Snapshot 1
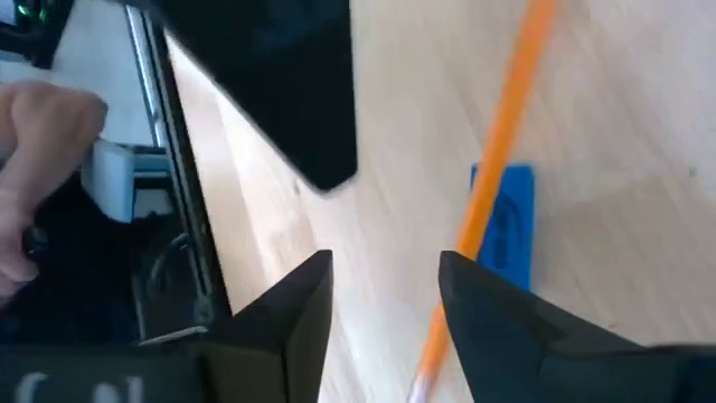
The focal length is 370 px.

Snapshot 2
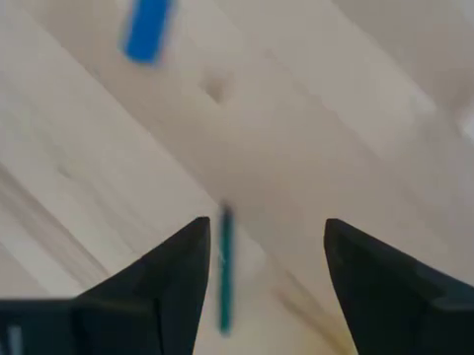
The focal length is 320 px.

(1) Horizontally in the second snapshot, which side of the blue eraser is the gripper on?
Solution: right
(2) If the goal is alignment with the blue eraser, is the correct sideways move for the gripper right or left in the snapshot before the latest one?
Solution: right
